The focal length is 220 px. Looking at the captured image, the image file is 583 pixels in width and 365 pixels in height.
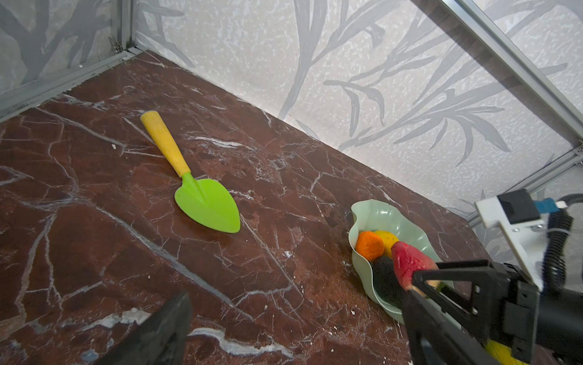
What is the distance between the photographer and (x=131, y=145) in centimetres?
31.8

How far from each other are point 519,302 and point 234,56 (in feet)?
2.030

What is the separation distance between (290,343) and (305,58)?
20.85 inches

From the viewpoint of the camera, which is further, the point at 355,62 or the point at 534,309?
the point at 355,62

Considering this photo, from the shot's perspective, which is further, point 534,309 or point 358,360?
point 358,360

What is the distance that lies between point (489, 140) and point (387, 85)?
375 millimetres

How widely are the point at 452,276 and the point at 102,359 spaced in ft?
0.965

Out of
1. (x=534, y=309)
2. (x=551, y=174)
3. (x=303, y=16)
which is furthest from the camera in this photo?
(x=551, y=174)

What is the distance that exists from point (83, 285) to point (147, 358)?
20.0 cm

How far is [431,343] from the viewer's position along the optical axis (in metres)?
0.074

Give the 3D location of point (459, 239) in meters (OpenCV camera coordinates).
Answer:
(0.521, 0.165, 0.668)

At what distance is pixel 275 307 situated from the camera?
0.275 m

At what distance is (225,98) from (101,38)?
0.266 metres

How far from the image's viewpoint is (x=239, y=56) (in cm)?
53.0

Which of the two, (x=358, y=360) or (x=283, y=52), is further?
(x=283, y=52)

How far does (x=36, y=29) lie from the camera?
1.116 feet

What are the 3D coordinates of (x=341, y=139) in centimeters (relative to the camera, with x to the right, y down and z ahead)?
(15.3, -12.2, 65.7)

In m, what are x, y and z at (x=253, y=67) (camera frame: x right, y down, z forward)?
(-0.093, -0.268, 0.544)

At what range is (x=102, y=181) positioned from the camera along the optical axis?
27.0cm

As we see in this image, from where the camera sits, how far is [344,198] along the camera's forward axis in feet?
1.645

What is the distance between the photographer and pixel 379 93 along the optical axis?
0.569 metres

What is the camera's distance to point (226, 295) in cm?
25.7

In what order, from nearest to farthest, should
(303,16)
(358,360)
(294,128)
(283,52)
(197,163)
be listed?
(358,360)
(197,163)
(303,16)
(283,52)
(294,128)
